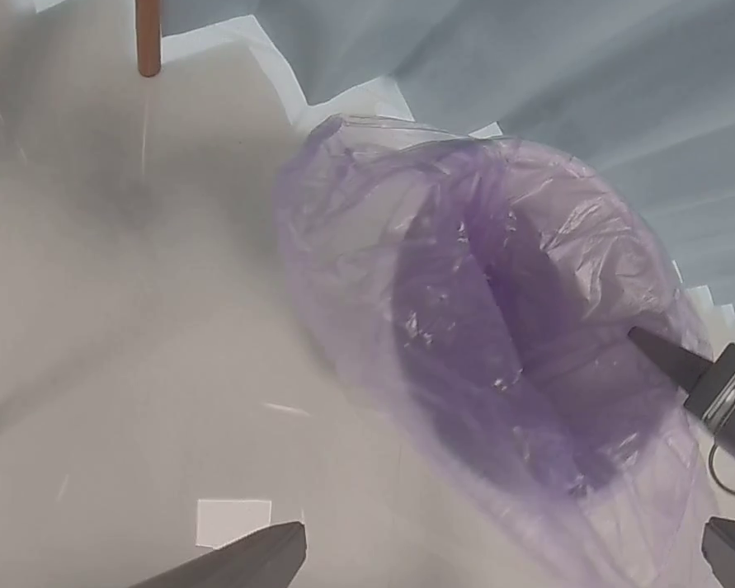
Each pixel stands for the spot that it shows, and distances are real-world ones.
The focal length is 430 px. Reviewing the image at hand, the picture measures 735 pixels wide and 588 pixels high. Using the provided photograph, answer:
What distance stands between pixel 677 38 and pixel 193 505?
29.34 inches

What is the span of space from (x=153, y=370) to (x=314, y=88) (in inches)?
14.19

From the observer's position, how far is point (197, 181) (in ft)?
1.629

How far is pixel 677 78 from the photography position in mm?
379

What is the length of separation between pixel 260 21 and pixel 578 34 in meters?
0.396

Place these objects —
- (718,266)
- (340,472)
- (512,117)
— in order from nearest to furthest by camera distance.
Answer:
(340,472), (512,117), (718,266)

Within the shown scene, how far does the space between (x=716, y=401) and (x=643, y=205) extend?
588 mm

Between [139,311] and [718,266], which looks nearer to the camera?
[139,311]

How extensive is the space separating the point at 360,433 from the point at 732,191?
2.191 ft

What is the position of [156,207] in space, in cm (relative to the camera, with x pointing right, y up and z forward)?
(-23.8, 9.5, 47.4)

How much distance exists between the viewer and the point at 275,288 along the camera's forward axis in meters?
0.518

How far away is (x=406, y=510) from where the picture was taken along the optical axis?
1.714 feet

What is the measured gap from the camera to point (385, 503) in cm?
51.3

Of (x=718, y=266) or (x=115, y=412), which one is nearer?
(x=115, y=412)

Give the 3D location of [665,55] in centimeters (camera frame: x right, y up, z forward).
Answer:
(32.4, 29.1, 37.9)

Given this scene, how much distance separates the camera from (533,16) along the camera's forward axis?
1.185 ft

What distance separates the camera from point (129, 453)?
1.383 ft

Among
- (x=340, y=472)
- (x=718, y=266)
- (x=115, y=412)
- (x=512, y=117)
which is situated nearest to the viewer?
(x=115, y=412)

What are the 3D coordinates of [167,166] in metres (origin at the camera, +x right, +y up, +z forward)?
(-0.232, 0.144, 0.484)

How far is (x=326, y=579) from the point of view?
46.6cm

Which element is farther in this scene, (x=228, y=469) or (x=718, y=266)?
(x=718, y=266)

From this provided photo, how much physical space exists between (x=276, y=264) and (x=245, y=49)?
0.289m

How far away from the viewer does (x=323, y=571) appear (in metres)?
0.467
